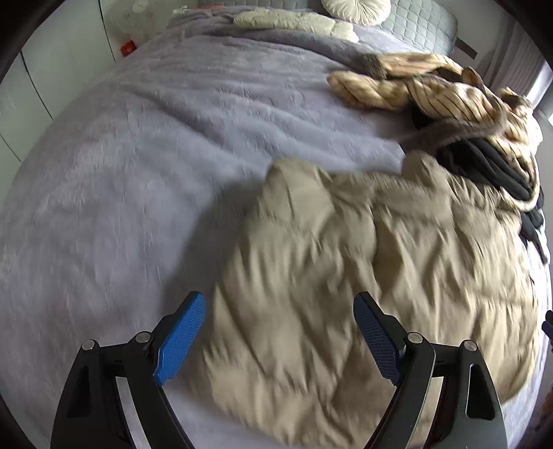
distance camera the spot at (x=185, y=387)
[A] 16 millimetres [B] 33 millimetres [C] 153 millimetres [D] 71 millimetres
C
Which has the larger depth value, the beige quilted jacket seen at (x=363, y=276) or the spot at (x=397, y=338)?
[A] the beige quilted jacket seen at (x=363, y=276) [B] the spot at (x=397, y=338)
A
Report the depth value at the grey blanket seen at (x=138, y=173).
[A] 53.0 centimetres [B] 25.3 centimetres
B
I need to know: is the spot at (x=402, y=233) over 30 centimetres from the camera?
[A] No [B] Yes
A
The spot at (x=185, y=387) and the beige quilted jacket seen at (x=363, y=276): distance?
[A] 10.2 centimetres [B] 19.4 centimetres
B
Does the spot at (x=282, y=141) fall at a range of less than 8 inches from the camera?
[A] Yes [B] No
B
